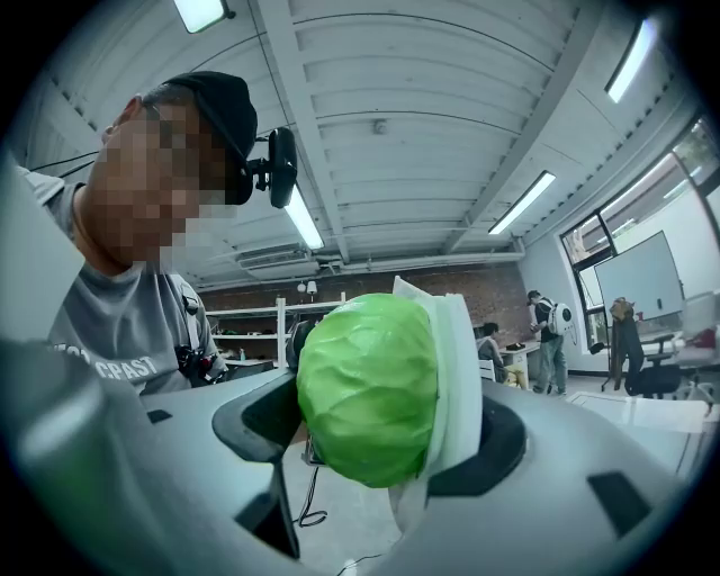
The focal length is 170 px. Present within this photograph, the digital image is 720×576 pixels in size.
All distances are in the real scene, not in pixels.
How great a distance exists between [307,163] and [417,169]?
1.102m

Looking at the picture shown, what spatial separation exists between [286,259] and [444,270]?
2972mm

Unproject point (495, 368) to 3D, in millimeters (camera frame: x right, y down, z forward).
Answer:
(1766, 1060, 1765)

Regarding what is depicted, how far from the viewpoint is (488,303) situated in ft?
9.744

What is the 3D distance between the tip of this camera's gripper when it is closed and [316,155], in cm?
161.9

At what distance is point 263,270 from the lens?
110.40 inches

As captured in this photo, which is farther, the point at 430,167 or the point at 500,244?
the point at 500,244

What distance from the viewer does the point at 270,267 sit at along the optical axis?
2729mm

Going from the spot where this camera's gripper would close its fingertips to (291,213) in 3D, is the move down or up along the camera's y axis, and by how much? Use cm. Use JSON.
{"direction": "up", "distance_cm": 77.0}

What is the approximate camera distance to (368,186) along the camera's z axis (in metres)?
1.725

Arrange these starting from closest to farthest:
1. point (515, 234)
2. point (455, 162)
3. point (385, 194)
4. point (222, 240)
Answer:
point (455, 162)
point (385, 194)
point (222, 240)
point (515, 234)

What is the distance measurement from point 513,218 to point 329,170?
2326mm

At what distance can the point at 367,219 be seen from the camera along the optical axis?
2.307 metres

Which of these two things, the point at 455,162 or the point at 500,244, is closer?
the point at 455,162

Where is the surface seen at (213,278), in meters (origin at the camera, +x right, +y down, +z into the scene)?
(-3.529, -0.226, 3.299)

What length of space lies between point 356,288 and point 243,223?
7.068 ft

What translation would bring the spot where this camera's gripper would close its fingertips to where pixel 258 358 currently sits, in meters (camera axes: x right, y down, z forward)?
(-1.911, 1.260, 2.646)

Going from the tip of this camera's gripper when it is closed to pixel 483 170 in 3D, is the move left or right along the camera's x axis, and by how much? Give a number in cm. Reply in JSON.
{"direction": "right", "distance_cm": 137.3}

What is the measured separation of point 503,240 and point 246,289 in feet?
18.526

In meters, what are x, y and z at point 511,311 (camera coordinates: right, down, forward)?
(3.164, 0.489, 2.880)

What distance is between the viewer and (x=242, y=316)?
2970mm

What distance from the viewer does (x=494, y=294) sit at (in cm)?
300.9

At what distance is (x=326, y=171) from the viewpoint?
1.418m

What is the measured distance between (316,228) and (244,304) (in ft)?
8.681

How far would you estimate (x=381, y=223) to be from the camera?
2.403 meters

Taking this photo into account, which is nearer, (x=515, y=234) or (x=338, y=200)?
(x=338, y=200)

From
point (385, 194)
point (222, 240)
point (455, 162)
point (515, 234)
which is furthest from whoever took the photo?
point (515, 234)
